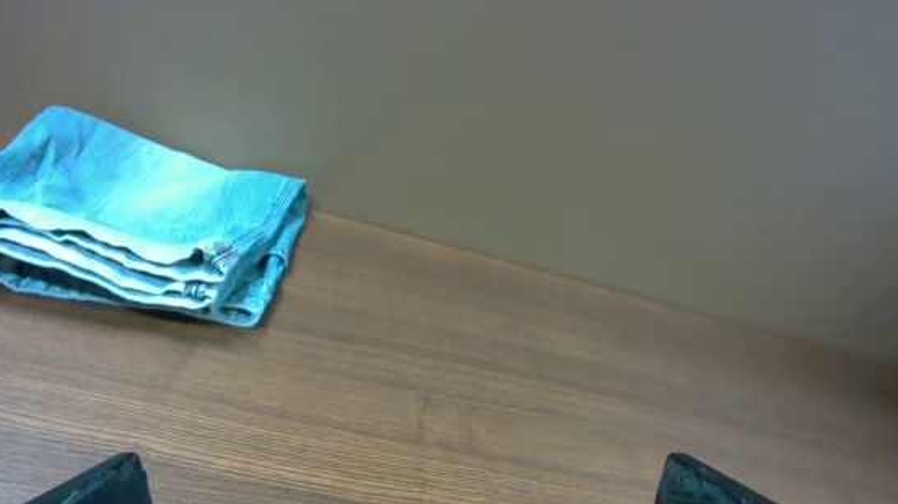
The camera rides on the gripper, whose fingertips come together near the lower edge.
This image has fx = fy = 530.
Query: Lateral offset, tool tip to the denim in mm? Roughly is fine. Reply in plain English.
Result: It comes to 203 mm left.
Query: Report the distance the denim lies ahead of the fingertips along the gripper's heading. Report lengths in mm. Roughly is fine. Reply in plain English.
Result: 256 mm along the approach axis.
